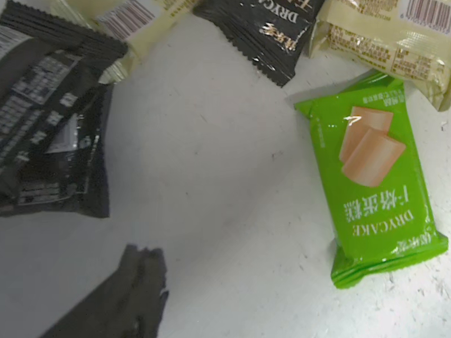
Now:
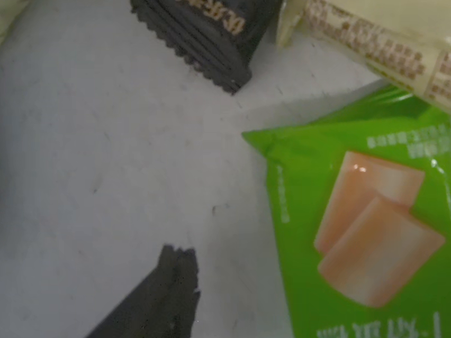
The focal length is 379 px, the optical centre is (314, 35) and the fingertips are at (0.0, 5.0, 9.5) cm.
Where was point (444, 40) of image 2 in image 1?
[397, 43]
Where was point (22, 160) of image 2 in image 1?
[147, 138]
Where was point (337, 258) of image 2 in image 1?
[351, 163]
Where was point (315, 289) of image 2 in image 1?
[341, 182]
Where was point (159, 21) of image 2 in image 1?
[245, 45]
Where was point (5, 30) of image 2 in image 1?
[144, 57]
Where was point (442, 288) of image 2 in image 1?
[406, 172]
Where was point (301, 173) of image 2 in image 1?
[329, 120]
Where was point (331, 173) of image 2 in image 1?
[345, 120]
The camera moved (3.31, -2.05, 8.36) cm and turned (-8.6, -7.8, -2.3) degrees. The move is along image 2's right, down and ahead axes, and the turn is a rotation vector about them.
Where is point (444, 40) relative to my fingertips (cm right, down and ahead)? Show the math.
Same point in image 1: (397, 43)
Lens distortion: small
Without the rotation = (397, 43) rotated by (8.6, 7.8, 2.3) degrees = (455, -10)
Disparity in y = -10 - 40 = -50 px
Pixels from centre = -10 - 35 = -45 px
Depth = (focal length * move down - pixels from centre * move ahead) / disparity = (379 * (-2.05) - (-45) * 8.36) / (-50) = (-776.95 - (-376.2)) / (-50) = -400.75 / (-50) = 8.0 cm
Right of the camera = (x - centre x) * depth / focal length = (444 - 314) * 8.0 / 379 = 2.7 cm
Down from the camera = (y - centre y) * depth / focal length = (40 - 35) * 8.0 / 379 = 0.1 cm
Offset = (right, down, depth) - fingertips = (2.7, 0.1, 8.0) - (0.0, 5.0, 9.5) = (2.7, -4.9, -1.5) cm
Between the fingers? no
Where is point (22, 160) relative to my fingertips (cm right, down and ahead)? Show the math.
Same point in image 1: (147, 138)
Lens distortion: small
Without the rotation = (147, 138) rotated by (8.6, 7.8, 2.3) degrees = (206, 70)
Disparity in x = 206 - 22 = 184 px
Pixels from centre = 206 - 314 = -108 px
Depth = (focal length * move right - pixels from centre * move ahead) / disparity = (379 * 3.31 - (-108) * 8.36) / 184 = (1254.49 - (-902.88)) / 184 = 2157.37 / 184 = 11.7 cm
Right of the camera: about -9.1 cm
Down from the camera: about 3.6 cm
Offset = (right, down, depth) - fingertips = (-9.1, 3.6, 11.7) - (0.0, 5.0, 9.5) = (-9.1, -1.4, 2.2) cm
Between the fingers? no
